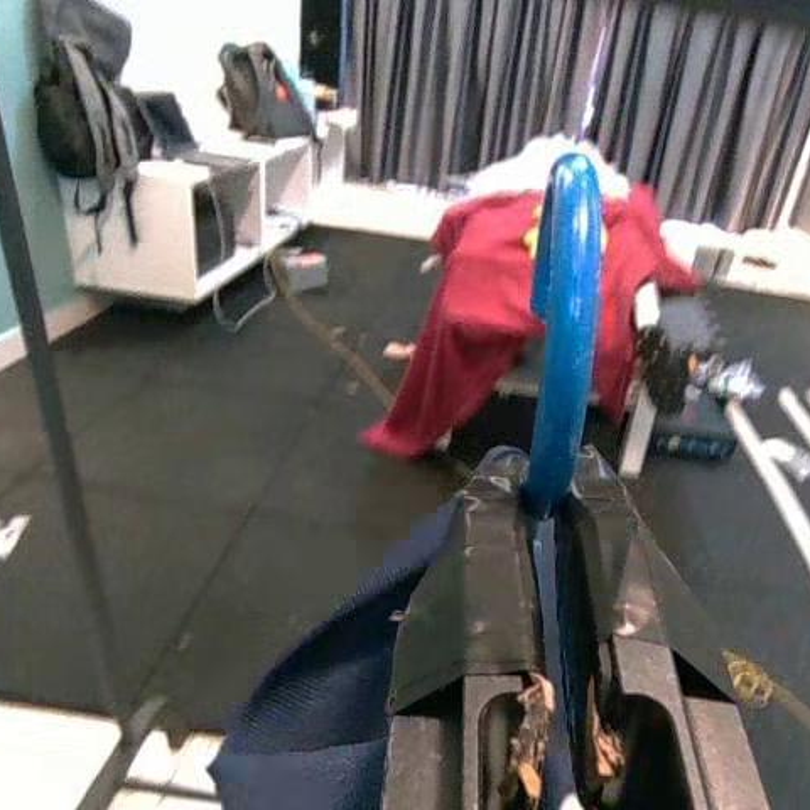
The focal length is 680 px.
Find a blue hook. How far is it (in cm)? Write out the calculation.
Position in the image: (571, 226)
Opposite edges: (550, 512), (575, 154)
Size in the image = sqrt((575 - 550)**2 + (512 - 154)**2) = 359 px
Actual size ~ 4.6 cm
Depth = focal length * actual size / size in the image = 680 * 4.6 / 359 = 8.7 cm
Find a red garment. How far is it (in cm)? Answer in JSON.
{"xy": [481, 321], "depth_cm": 127.8}
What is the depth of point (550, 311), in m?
0.08
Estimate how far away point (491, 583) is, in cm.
7.2
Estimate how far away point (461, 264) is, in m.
1.35
